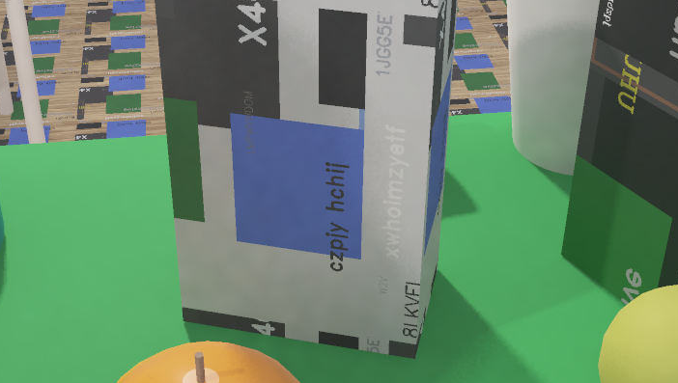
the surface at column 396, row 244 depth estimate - 40.8 centimeters
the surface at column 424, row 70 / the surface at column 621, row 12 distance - 9.5 centimeters
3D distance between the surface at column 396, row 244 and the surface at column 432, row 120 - 5.2 centimeters
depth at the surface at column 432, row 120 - 38.1 centimeters
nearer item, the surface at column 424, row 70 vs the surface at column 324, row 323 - the surface at column 424, row 70
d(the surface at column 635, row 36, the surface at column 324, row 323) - 15.9 centimeters
